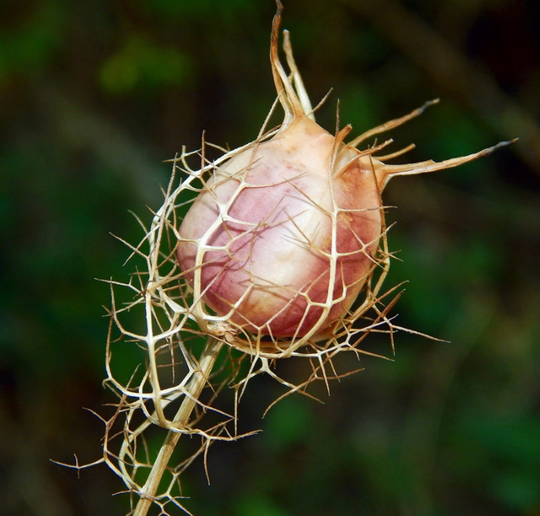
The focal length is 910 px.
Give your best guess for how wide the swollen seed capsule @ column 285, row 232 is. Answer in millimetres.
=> 24 mm.
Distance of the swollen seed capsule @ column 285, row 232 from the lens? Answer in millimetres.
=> 103 mm.
